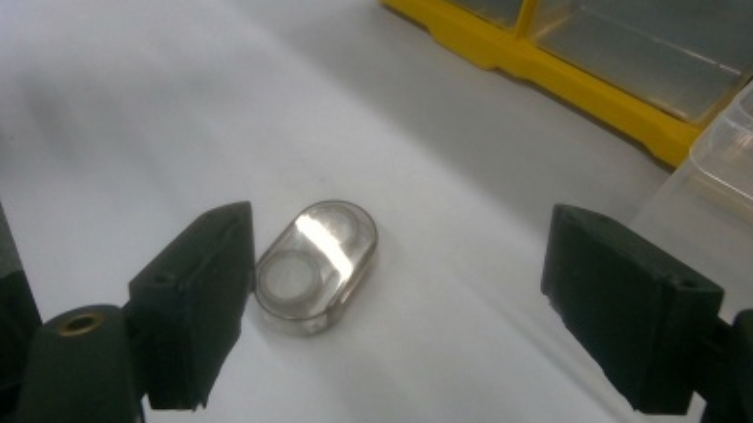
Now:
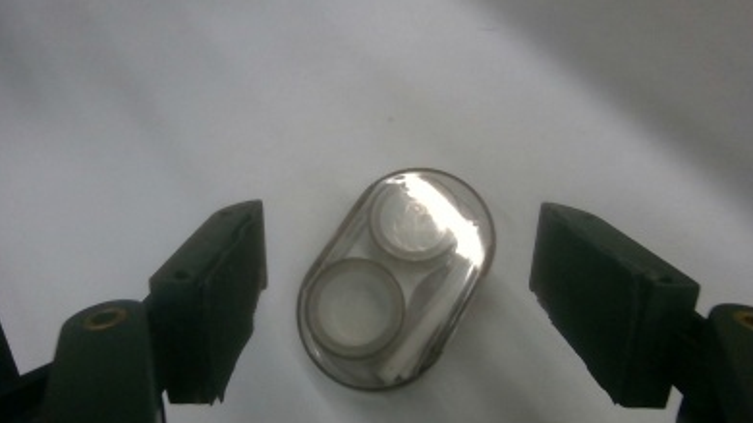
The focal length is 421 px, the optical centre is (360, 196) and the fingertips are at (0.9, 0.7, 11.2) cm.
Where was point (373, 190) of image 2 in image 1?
[306, 214]
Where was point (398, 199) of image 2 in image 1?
[320, 218]
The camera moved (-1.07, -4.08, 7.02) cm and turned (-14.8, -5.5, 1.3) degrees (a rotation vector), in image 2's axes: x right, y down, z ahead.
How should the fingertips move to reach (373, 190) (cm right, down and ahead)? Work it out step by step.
Same point in image 1: (306, 214)
Lens distortion: small
With the camera's turn undone = (306, 214) rotated by (14.8, 5.5, -1.3) degrees = (345, 105)
Disparity in y = 105 − 190 = -85 px
Pixels from centre = 105 − 196 = -91 px
Depth = (focal length × move down − pixels from centre × move ahead) / disparity = (421 × (-4.08) − (-91) × 7.02) / (-85) = (-1717.68 − (-638.82)) / (-85) = -1078.86 / (-85) = 12.7 cm
Right of the camera = (x − centre x) × depth / focal length = (373 − 360) × 12.7 / 421 = 0.4 cm
Down from the camera = (y − centre y) × depth / focal length = (190 − 196) × 12.7 / 421 = -0.2 cm
From the fingertips = (right, down, depth) − fingertips = (0.4, -0.2, 12.7) − (0.9, 0.7, 11.2) = (-0.5, -0.9, 1.5) cm
Would the fingertips close on that exact spot? no
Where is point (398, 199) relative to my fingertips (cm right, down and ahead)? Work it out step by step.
Same point in image 1: (320, 218)
Lens distortion: small
With the camera's turn undone = (320, 218) rotated by (14.8, 5.5, -1.3) degrees = (360, 109)
Disparity in y = 109 − 199 = -90 px
Pixels from centre = 109 − 196 = -87 px
Depth = (focal length × move down − pixels from centre × move ahead) / disparity = (421 × (-4.08) − (-87) × 7.02) / (-90) = (-1717.68 − (-610.74)) / (-90) = -1106.94 / (-90) = 12.3 cm
Right of the camera = (x − centre x) × depth / focal length = (398 − 360) × 12.3 / 421 = 1.1 cm
Down from the camera = (y − centre y) × depth / focal length = (199 − 196) × 12.3 / 421 = 0.1 cm
From the fingertips = (right, down, depth) − fingertips = (1.1, 0.1, 12.3) − (0.9, 0.7, 11.2) = (0.2, -0.6, 1.1) cm
Would the fingertips close on that exact spot? maybe
